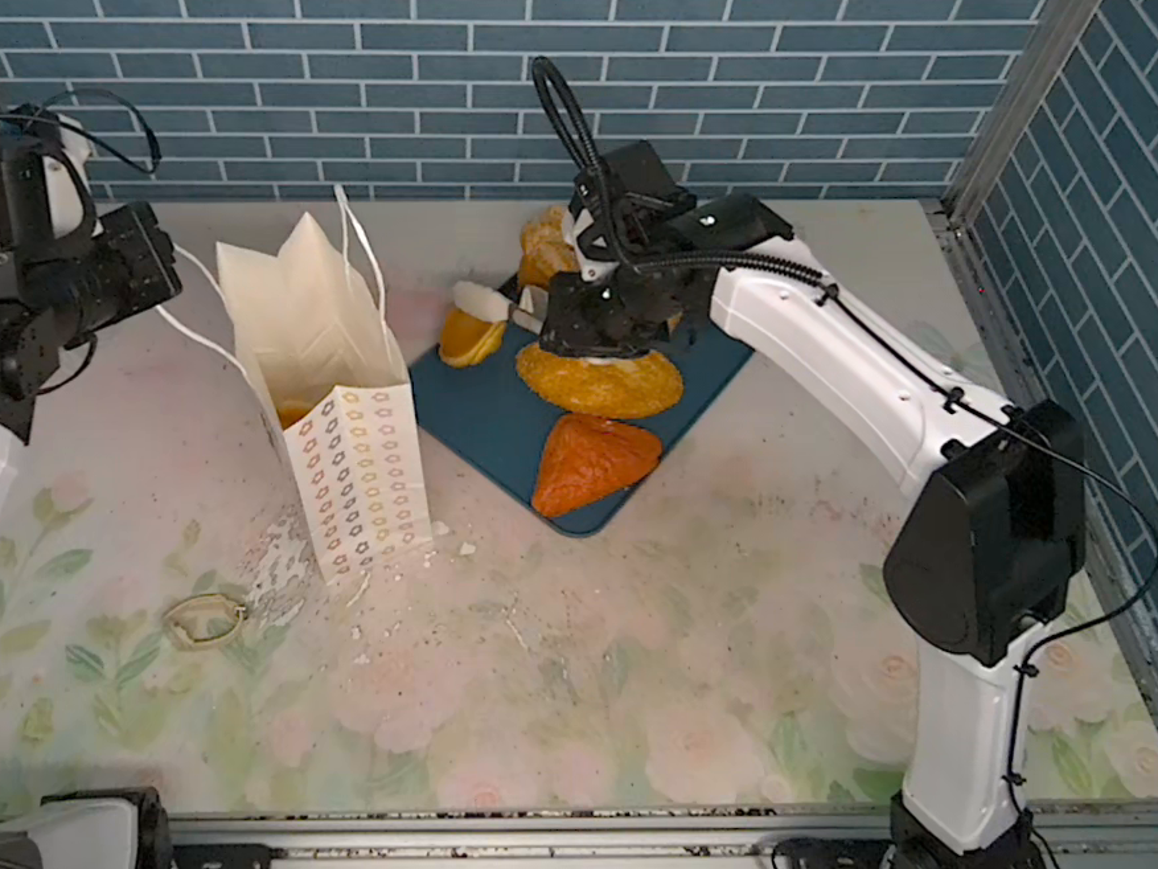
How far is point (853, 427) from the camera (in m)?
0.576
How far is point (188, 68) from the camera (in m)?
1.133
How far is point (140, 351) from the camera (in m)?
1.097
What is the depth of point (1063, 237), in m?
1.091
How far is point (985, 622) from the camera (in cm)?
51.9
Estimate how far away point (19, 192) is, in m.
0.522
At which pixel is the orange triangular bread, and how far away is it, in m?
(583, 460), 0.955 m
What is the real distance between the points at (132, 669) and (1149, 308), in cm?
101.5
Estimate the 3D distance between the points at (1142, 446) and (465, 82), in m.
0.799
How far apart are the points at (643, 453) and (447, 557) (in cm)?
22.2
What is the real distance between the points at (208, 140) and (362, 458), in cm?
56.3
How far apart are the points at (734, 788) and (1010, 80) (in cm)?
84.7
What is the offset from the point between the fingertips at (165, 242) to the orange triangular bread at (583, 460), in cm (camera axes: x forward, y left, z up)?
22.9, -34.0, -20.3
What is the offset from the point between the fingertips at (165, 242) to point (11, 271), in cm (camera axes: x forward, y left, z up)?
-22.0, 1.3, -2.6
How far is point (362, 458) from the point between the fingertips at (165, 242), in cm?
24.2
